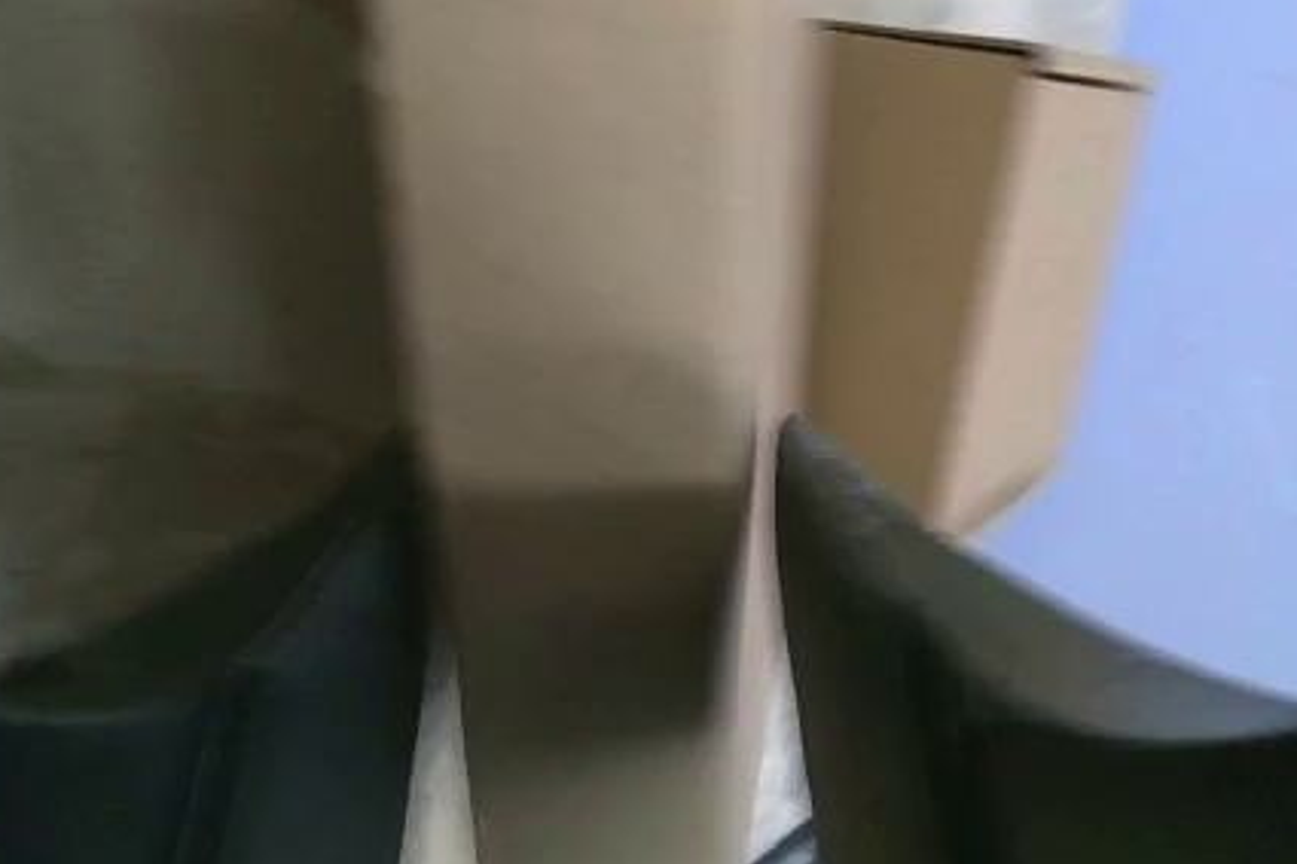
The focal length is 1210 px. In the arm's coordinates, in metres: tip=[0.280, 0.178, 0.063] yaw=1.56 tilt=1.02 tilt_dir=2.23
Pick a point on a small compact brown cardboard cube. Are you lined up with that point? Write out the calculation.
Small compact brown cardboard cube: at (975, 151)
Spot straight below the gripper: (317, 353)
Offset right in the picture ≈ 0.128 m
Offset up in the picture ≈ 0.017 m
Picture right, in the arm's axes = (cos(yaw), sin(yaw)) = (cos(1.56), sin(1.56)) = (0.011, 1.000)
Picture up, in the arm's axes = (-sin(yaw), cos(yaw)) = (-1.000, 0.011)
Move = offset right × picture right + offset up × picture up = 0.128 × (0.011, 1.000) + 0.017 × (-1.000, 0.011) = (-0.016, 0.128) m
Target = tip + move = (0.280, 0.178) + (-0.016, 0.128) = (0.264, 0.306) m
Distance to move = √((-0.016)² + 0.128²) = 0.129 m
Lined up (within 0.02 m)? 0.129 ≥ 0.02, so no
